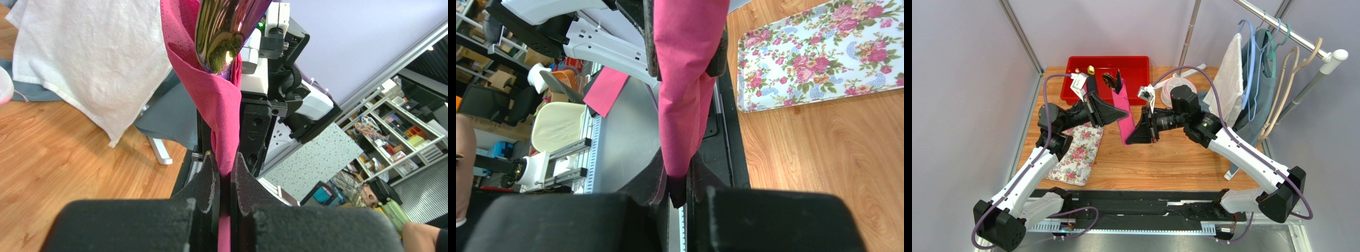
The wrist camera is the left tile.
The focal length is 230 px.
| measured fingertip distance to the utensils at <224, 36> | 7.6 cm |
